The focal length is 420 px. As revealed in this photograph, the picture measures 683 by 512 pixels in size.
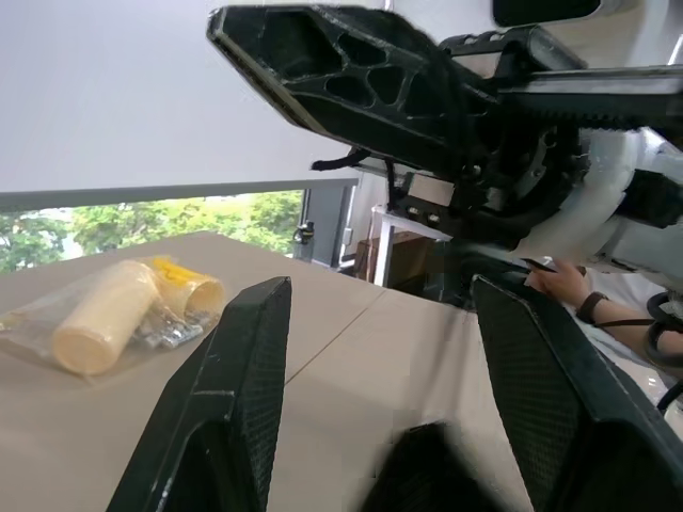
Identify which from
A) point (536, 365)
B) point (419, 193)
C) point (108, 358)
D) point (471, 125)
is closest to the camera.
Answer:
point (536, 365)

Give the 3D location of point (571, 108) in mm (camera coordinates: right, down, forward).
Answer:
(52, -34, 94)

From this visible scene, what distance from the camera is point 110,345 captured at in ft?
1.089

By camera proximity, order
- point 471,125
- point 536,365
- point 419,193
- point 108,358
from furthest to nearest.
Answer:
point 108,358 > point 419,193 > point 471,125 > point 536,365

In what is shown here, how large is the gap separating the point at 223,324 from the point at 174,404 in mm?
17

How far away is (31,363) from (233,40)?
38.3 cm

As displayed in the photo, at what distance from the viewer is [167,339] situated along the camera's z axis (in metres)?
0.393

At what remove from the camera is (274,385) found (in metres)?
0.079

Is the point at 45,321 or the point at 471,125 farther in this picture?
the point at 45,321

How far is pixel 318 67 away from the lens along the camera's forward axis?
80 mm

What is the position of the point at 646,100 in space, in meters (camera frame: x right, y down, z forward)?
(0.062, -0.032, 0.085)

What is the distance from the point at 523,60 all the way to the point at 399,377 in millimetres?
362

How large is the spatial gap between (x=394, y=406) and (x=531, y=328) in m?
0.327

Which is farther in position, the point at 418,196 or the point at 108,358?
the point at 108,358

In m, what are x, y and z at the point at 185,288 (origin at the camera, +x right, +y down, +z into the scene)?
(-0.153, 0.031, 0.413)

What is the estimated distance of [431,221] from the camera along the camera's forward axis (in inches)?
4.90

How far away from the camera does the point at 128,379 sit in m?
0.350

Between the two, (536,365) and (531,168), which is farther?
(531,168)

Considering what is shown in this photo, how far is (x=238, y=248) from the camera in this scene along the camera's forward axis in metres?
0.715

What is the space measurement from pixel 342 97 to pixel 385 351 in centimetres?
41.3

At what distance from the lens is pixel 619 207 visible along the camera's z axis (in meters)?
0.137

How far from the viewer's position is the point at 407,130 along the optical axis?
0.293 ft

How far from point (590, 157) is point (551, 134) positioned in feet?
0.070
